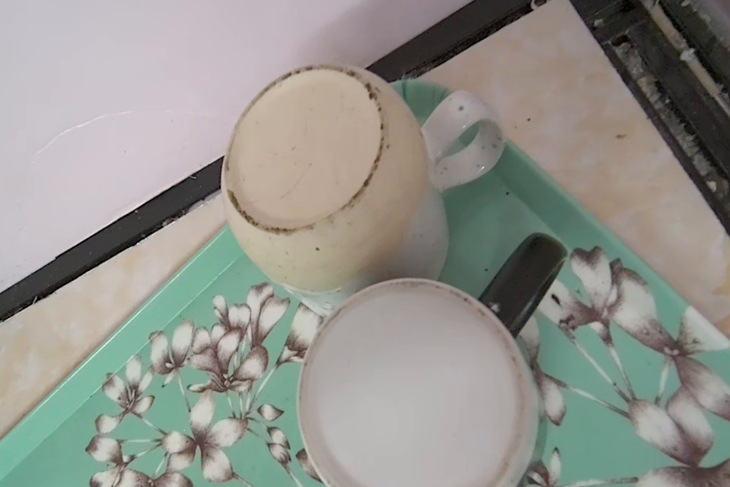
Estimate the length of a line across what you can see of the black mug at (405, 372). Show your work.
True size ≈ 6.8 cm
Edge pixels: (304, 359), (538, 391)
Apparent size = √((538 − 304)² + (391 − 359)²) = 236 px
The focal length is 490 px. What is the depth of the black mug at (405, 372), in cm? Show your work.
Distance from the camera = focal length × true size ÷ apparent size = 490 × 6.8 ÷ 236 = 14.1 cm
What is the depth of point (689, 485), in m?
0.19
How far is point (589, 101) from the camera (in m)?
0.24
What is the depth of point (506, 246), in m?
0.24
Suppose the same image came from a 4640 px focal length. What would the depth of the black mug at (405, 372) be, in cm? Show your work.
Distance from the camera = focal length × true size ÷ apparent size = 4640 × 6.8 ÷ 236 = 133.7 cm
